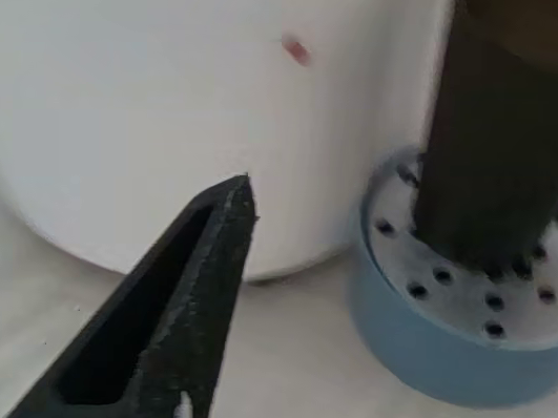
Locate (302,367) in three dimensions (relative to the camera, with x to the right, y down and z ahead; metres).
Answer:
(0.011, 0.069, 0.305)

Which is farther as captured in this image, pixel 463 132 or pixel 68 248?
pixel 68 248

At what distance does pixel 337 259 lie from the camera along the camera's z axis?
0.35 m

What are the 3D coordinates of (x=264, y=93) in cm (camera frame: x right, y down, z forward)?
(-0.4, -4.0, 24.4)

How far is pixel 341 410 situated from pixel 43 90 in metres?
0.17

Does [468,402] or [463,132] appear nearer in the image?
[463,132]

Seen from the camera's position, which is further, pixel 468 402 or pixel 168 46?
pixel 468 402

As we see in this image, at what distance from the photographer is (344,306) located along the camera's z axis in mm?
327

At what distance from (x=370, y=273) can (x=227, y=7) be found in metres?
0.12

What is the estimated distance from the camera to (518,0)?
0.25 metres

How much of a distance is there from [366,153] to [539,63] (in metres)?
0.11

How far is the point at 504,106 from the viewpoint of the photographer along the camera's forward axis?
0.21 meters

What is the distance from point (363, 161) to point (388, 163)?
2.9cm

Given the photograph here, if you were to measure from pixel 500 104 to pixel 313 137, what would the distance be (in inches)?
3.10

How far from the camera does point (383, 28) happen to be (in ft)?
0.82

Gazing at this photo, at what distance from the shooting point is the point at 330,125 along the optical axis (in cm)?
26.7

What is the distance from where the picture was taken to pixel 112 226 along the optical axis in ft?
0.97

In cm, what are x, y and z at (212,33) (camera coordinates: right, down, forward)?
(-1.9, -5.5, 22.4)

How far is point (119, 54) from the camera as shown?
23.3 cm

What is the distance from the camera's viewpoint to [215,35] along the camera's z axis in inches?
8.83

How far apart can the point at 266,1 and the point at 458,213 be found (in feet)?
0.35
